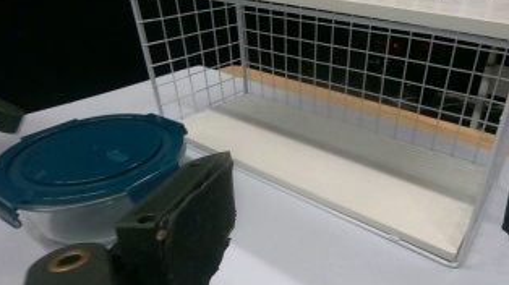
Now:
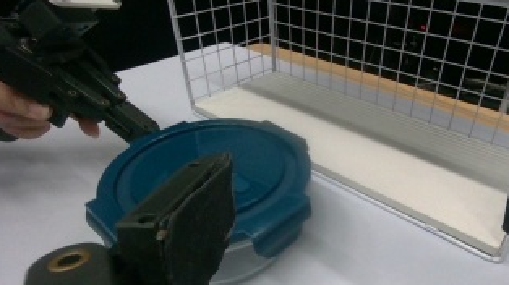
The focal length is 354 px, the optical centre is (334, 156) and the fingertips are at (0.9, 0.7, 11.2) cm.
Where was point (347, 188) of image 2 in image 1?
[314, 203]
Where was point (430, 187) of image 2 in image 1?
[393, 199]
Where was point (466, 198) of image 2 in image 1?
[427, 209]
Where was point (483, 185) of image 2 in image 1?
[444, 196]
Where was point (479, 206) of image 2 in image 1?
[439, 216]
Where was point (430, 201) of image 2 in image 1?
[393, 213]
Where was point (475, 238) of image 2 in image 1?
[435, 246]
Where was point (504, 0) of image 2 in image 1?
[443, 31]
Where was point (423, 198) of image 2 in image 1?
[387, 210]
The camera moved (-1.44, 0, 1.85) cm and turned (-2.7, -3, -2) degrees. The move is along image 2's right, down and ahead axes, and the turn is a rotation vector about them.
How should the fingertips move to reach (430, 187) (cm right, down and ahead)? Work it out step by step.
Match in image 1: (393, 199)
Lens distortion: small
Corrected for the turn = (393, 199) rotated by (2.7, 3, 2) degrees = (411, 185)
Disparity in x = 411 - 430 = -19 px
Pixels from centre = 411 - 334 = 77 px
Depth = (focal length * move right - pixels from centre * move ahead) / disparity = (354 * (-1.44) - 77 * 1.85) / (-19) = (-509.76 - 142.45) / (-19) = -652.21 / (-19) = 34.3 cm
Right of the camera = (x - centre x) * depth / focal length = (430 - 334) * 34.3 / 354 = 9.3 cm
Down from the camera = (y - centre y) * depth / focal length = (187 - 156) * 34.3 / 354 = 3.0 cm
From the fingertips = (right, down, depth) - fingertips = (9.3, 3.0, 34.3) - (0.9, 0.7, 11.2) = (8.4, 2.3, 23.1) cm
Would the fingertips close on that exact spot? no
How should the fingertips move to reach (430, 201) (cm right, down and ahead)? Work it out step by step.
Match in image 1: (393, 213)
Lens distortion: small
Corrected for the turn = (393, 213) rotated by (2.7, 3, 2) degrees = (410, 199)
Disparity in x = 410 - 430 = -20 px
Pixels from centre = 410 - 334 = 76 px
Depth = (focal length * move right - pixels from centre * move ahead) / disparity = (354 * (-1.44) - 76 * 1.85) / (-20) = (-509.76 - 140.6) / (-20) = -650.36 / (-20) = 32.5 cm
Right of the camera = (x - centre x) * depth / focal length = (430 - 334) * 32.5 / 354 = 8.8 cm
Down from the camera = (y - centre y) * depth / focal length = (201 - 156) * 32.5 / 354 = 4.1 cm
From the fingertips = (right, down, depth) - fingertips = (8.8, 4.1, 32.5) - (0.9, 0.7, 11.2) = (7.9, 3.4, 21.3) cm
Would the fingertips close on that exact spot? no
